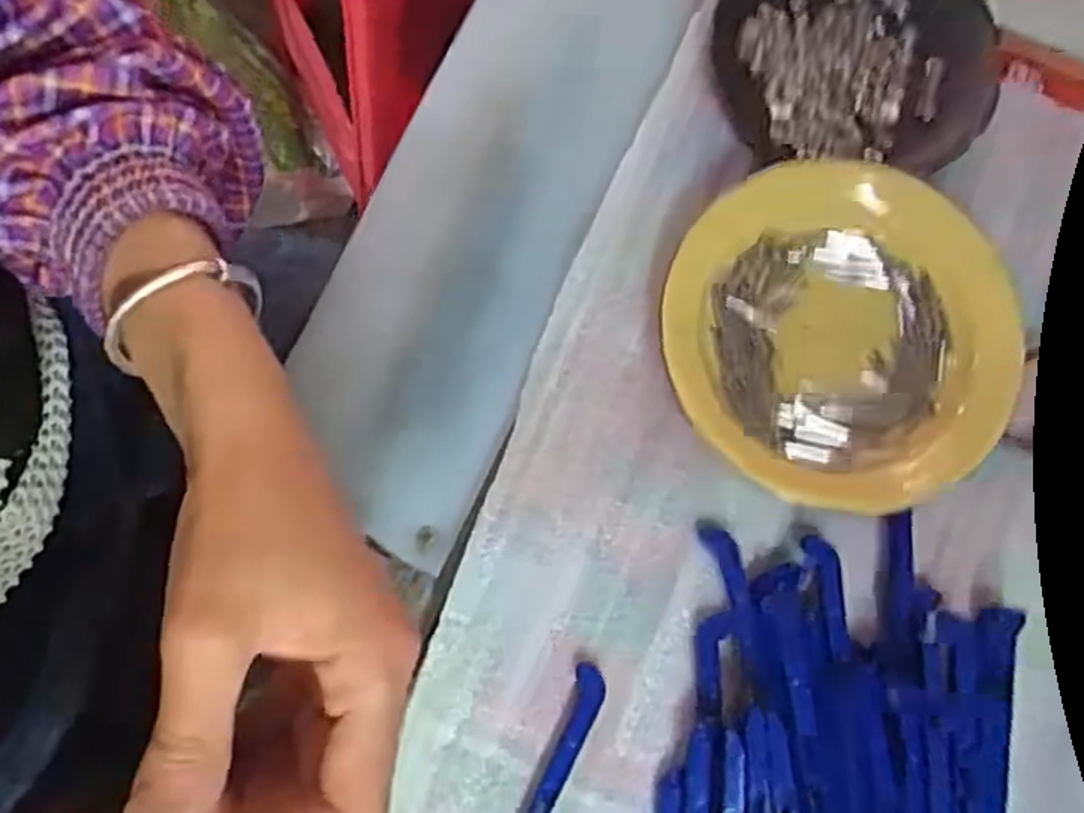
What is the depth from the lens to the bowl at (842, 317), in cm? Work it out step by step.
Edges: (659, 337), (1025, 337)
True size across the line of sight ≈ 14.4 cm
Size in pixels = 1025 - 659 = 366 px
Focal length ≈ 880 px
Depth = focal length · true size / size in pixels = 880 · 14.4 / 366 = 34.6 cm
